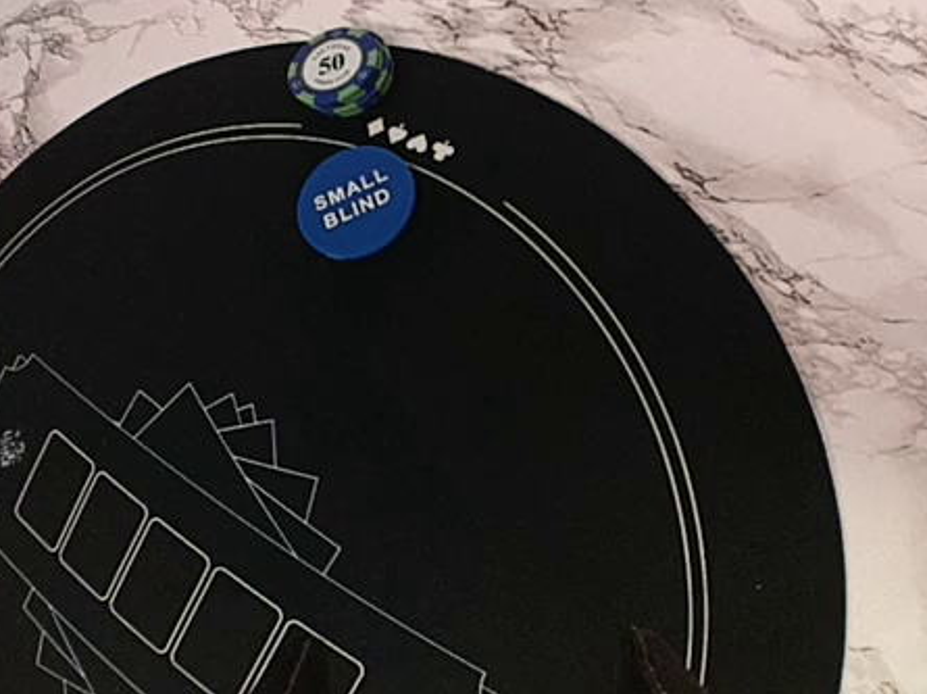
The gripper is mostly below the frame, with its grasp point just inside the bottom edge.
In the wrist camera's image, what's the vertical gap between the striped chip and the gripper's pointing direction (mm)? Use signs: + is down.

-51

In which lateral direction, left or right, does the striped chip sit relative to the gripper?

left

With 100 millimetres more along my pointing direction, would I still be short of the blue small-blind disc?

yep

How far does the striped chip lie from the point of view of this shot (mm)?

281

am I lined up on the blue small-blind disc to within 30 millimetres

nope

